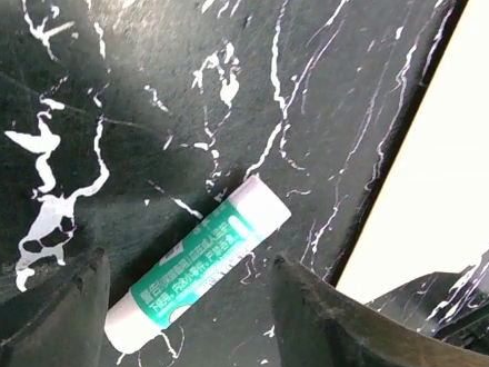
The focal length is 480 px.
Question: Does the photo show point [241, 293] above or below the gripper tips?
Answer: In the photo, point [241, 293] is below the gripper tips.

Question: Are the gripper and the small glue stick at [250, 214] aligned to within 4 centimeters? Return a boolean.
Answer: true

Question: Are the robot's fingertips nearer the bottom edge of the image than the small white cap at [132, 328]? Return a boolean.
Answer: False.

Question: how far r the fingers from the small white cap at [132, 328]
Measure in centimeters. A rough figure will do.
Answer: The small white cap at [132, 328] is 4 centimeters away.

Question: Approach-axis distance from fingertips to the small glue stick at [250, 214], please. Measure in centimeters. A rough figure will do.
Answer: 2 centimeters ahead.

